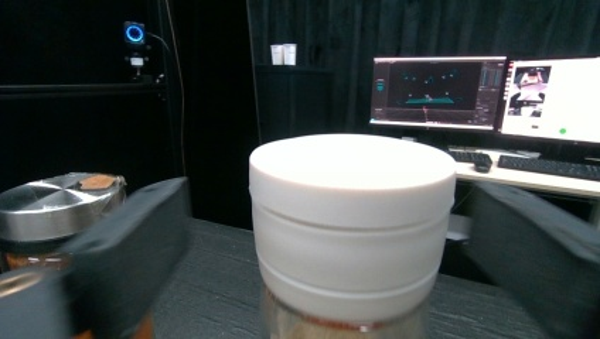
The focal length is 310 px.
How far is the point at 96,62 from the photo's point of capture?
104.2 cm

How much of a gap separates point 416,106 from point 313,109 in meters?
0.518

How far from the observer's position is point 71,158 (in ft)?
3.236

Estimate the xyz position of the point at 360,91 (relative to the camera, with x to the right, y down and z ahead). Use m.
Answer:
(0.356, -0.461, 1.812)

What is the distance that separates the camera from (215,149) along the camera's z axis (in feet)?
4.212

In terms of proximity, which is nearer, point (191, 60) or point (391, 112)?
point (191, 60)

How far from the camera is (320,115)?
1729 millimetres

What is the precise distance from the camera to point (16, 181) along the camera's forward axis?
868mm

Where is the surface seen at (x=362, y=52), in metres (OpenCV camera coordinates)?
(0.365, -0.671, 1.769)

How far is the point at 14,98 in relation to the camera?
2.725 feet

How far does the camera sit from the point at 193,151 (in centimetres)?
132.8

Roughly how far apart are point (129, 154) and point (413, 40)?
4.827 ft

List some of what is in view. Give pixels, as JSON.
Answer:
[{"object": "white-lidded jar", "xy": [353, 212]}]

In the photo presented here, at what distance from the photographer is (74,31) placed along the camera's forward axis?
3.195 ft

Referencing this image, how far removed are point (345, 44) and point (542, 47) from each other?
0.945 m

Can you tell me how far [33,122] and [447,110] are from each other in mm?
1607

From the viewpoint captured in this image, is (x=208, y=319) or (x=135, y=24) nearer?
(x=208, y=319)
